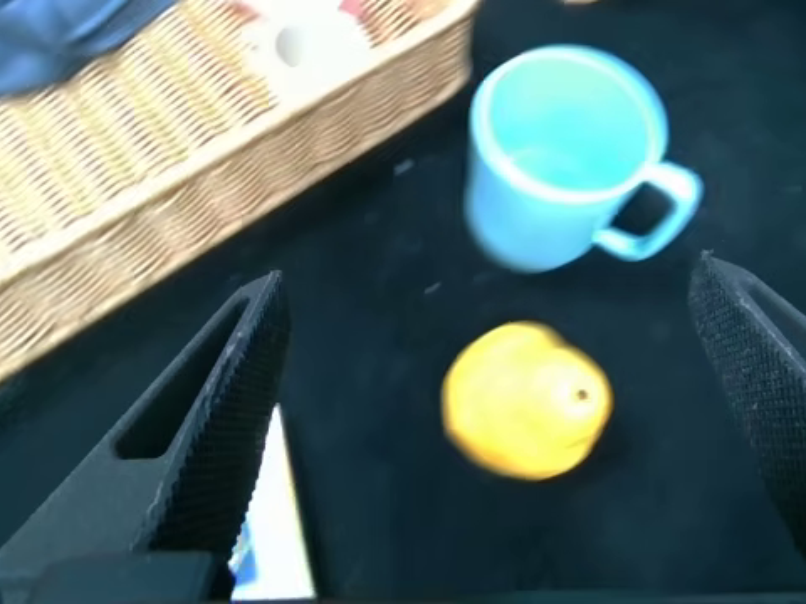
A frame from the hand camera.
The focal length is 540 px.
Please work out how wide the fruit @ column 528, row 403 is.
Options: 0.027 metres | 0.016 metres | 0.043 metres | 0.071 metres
0.071 metres
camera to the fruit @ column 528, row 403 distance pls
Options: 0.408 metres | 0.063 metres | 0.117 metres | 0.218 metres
0.218 metres
